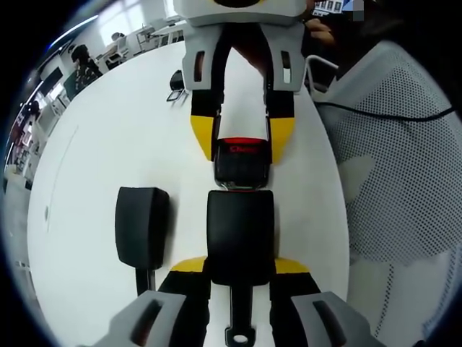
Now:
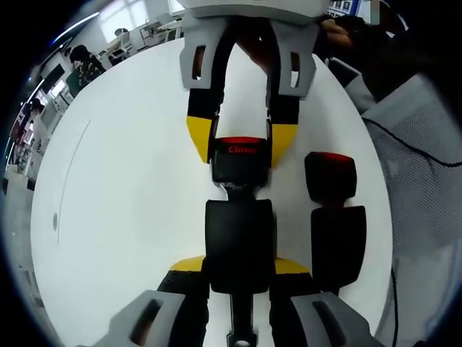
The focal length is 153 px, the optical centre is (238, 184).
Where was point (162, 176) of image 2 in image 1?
[112, 171]
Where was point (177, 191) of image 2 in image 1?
[119, 182]
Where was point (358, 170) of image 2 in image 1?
[292, 158]
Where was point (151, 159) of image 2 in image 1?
[108, 158]
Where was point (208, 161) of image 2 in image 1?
on the gripper
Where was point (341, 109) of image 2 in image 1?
hidden
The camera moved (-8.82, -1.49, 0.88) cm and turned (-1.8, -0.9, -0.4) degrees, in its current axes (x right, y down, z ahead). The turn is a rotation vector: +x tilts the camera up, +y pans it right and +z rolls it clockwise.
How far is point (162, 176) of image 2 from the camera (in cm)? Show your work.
Same point in image 1: (112, 171)
Lens distortion: too large to triangulate
Estimated depth ~ 15.0 cm
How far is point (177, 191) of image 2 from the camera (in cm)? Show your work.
Same point in image 1: (119, 182)
Lens distortion: too large to triangulate
Estimated depth ~ 14.4 cm
